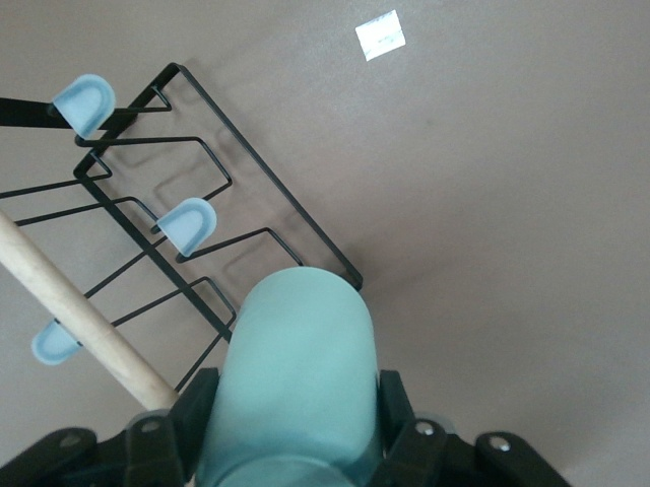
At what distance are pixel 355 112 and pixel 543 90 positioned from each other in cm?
13.4

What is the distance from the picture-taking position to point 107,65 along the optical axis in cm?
30.7

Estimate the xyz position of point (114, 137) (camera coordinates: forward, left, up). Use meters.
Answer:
(0.319, 0.174, 0.088)

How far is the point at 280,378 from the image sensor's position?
12.4 centimetres

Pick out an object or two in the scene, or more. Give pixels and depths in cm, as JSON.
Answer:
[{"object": "grey-tipped prong", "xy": [187, 225], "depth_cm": 17.6}, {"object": "pale mint green plastic cup", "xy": [295, 375], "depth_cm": 12.4}]

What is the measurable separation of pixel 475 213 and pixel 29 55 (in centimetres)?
37.5

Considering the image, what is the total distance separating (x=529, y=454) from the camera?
0.329 feet

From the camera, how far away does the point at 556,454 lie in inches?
13.99

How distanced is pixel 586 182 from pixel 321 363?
0.27 m

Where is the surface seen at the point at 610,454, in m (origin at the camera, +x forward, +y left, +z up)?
(0.348, -0.253, -0.187)

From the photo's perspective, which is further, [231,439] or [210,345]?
[210,345]

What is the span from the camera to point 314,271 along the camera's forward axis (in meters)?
0.19

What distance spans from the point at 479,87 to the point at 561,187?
0.10m

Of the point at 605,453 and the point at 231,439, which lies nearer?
the point at 231,439

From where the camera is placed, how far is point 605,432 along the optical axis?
0.34m

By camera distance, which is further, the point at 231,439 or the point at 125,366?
the point at 125,366

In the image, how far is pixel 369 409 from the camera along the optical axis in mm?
127

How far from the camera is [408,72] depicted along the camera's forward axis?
28.4 cm
